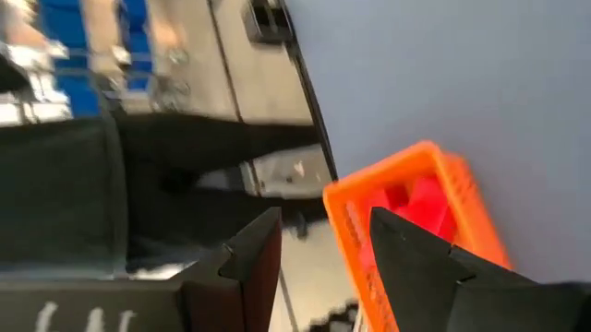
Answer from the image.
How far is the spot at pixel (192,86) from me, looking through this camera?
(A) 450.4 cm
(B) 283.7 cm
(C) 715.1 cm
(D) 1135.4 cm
B
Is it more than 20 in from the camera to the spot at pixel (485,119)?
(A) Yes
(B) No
B
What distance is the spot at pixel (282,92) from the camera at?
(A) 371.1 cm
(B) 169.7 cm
B
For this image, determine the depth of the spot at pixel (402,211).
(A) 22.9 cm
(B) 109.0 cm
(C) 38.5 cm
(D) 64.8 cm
A
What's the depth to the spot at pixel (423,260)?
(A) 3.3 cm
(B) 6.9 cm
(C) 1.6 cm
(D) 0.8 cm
B
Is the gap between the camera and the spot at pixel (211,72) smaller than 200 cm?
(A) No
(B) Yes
A
